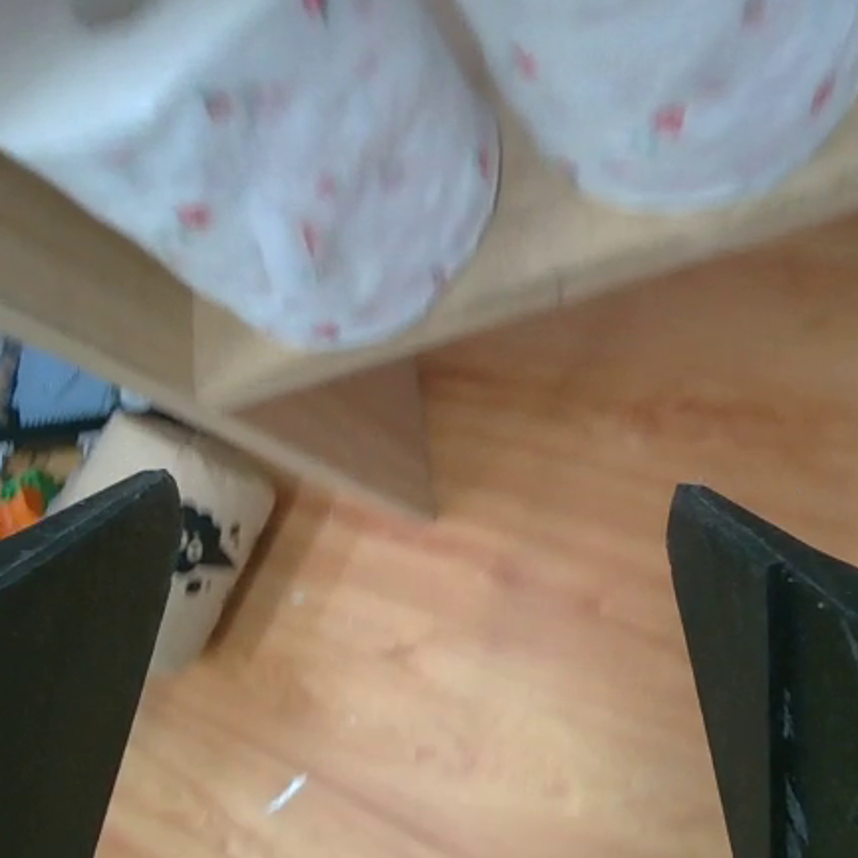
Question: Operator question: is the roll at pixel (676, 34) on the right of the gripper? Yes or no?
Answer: Yes.

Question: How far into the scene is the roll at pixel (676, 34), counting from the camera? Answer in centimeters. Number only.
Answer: 18.9

